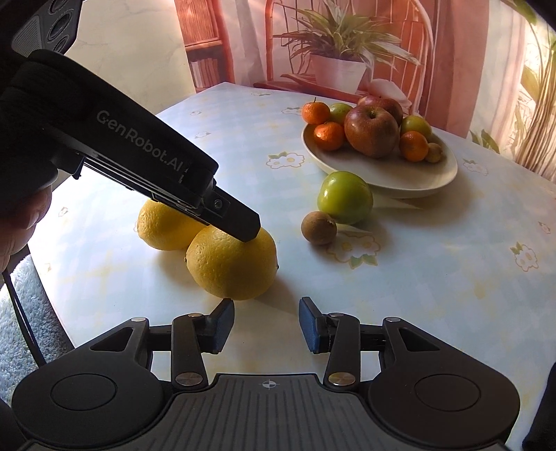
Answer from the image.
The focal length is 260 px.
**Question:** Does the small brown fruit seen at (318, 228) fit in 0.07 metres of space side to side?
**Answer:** Yes.

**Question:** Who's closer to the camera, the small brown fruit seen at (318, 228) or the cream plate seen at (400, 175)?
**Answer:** small brown fruit

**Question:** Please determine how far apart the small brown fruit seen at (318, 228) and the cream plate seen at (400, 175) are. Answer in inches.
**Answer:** 5.6

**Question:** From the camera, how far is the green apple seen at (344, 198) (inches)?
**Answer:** 7.9

